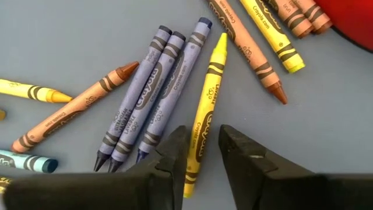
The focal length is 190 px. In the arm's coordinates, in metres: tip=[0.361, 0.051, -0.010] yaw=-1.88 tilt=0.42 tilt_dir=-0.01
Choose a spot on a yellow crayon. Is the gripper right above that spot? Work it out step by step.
Yellow crayon: pixel (205, 111)
Going straight down, the gripper lands at: (204, 138)
Offset right in the image ≈ 0.001 m
Offset up in the image ≈ 0.015 m
Image right, in the arm's axes = (cos(yaw), sin(yaw)) = (cos(-1.88), sin(-1.88)) = (-0.304, -0.953)
Image up, in the arm's axes = (-sin(yaw), cos(yaw)) = (0.953, -0.304)
Move = offset right × image right + offset up × image up = 0.001 × (-0.304, -0.953) + 0.015 × (0.953, -0.304) = (0.014, -0.006) m
Target = tip + move = (0.361, 0.051) + (0.014, -0.006) = (0.375, 0.045) m
Length of the move = √(0.014² + (-0.006)²) = 0.015 m
Lined up (within 0.02 m)? 0.015 < 0.02, so yes
